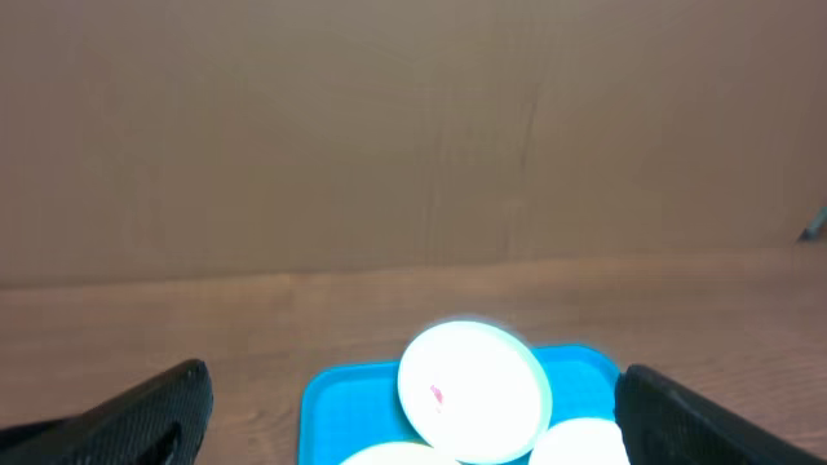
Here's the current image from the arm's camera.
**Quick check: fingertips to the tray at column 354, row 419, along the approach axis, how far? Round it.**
28 cm

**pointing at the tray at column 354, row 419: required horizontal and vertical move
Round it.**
left 7 cm / down 34 cm

